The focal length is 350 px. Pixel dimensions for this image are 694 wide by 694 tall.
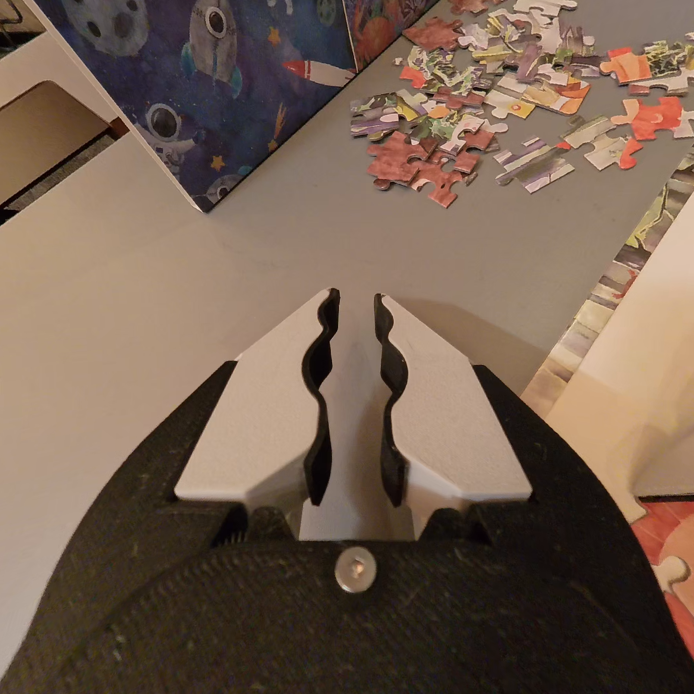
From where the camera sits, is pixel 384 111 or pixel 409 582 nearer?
pixel 409 582

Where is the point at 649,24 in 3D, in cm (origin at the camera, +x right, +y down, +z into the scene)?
(20.8, -22.2, 22.0)

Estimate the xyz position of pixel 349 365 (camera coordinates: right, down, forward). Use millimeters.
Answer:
(1, 9, 171)

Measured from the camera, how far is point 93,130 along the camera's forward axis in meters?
0.257

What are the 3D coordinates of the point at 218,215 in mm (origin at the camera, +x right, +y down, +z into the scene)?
(-79, -82, 214)

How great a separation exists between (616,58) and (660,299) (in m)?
0.176

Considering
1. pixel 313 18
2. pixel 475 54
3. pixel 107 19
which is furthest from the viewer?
pixel 475 54

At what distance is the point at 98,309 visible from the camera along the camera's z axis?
7.94 inches

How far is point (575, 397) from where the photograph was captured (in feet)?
0.495

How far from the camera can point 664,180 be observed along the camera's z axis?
0.590 ft

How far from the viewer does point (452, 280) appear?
17.8 centimetres

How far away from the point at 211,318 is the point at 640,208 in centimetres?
23.8

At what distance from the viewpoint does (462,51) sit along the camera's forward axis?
237mm

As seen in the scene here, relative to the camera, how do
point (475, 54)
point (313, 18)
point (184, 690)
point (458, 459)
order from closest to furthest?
point (184, 690) → point (458, 459) → point (313, 18) → point (475, 54)

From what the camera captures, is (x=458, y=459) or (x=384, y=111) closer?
(x=458, y=459)

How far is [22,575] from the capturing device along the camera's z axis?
15.9 cm

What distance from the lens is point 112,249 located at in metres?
0.216

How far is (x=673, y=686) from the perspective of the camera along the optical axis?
0.043 meters

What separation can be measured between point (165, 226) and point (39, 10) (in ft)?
0.334

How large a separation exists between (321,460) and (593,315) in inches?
6.14

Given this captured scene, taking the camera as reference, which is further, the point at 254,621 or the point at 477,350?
the point at 477,350

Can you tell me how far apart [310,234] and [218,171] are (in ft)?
0.222

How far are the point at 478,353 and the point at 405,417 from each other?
0.098 meters
